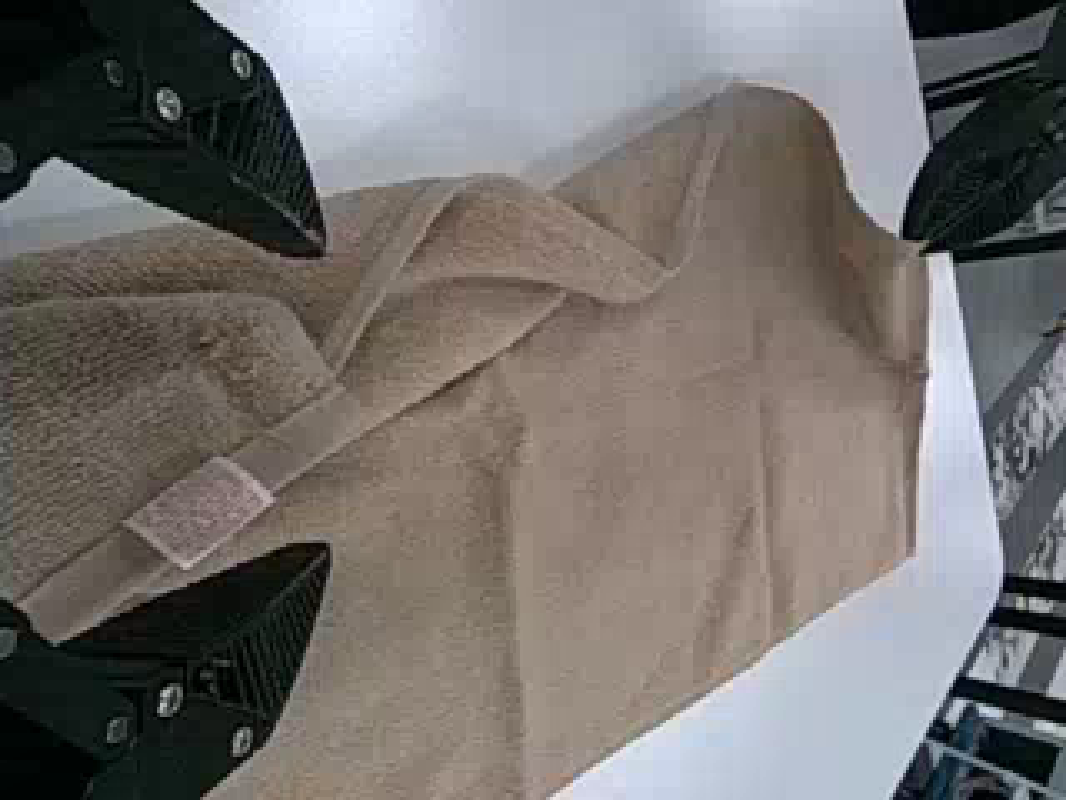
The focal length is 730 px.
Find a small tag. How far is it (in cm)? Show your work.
Location: (214, 501)
Opposite edges: (177, 481), (224, 541)
Apparent size = √((224 − 177)² + (541 − 481)²) = 76 px
Real size ≈ 2.3 cm
Distance = focal length × real size / apparent size = 730 × 2.3 / 76 = 22.1 cm
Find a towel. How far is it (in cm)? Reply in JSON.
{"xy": [567, 398], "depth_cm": 32.8}
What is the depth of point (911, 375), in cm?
55.6
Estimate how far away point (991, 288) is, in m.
3.073
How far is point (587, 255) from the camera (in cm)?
30.0
